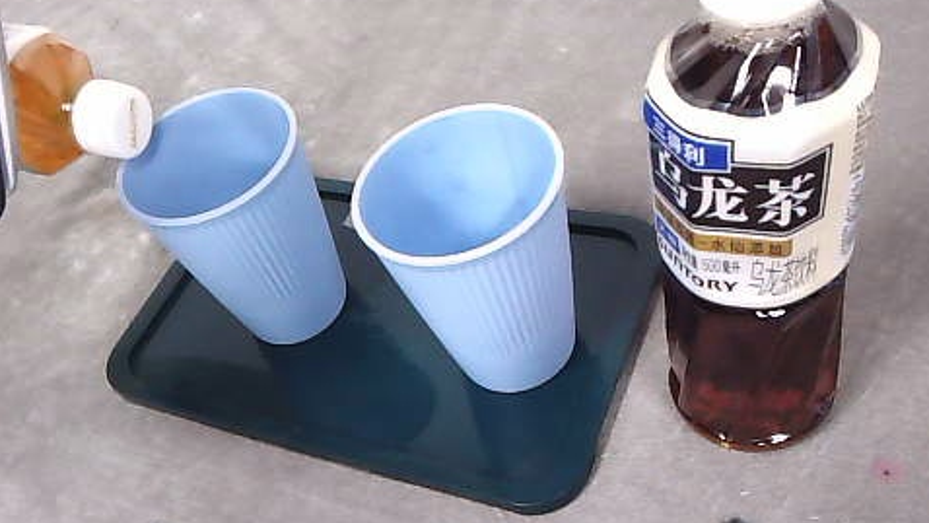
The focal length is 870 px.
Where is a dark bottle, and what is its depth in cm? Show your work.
Position in the image: (758, 209)
Edge pixels: (650, 154), (862, 182)
Size in pixels = sqrt((862 - 650)^2 + (182 - 154)^2) = 214 px
True size ≈ 5.8 cm
Depth = focal length * true size / size in pixels = 870 * 5.8 / 214 = 23.6 cm
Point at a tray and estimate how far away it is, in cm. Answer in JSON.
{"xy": [393, 434], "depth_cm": 40.0}
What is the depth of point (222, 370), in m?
0.45
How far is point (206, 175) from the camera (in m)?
0.42
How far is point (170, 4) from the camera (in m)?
0.68
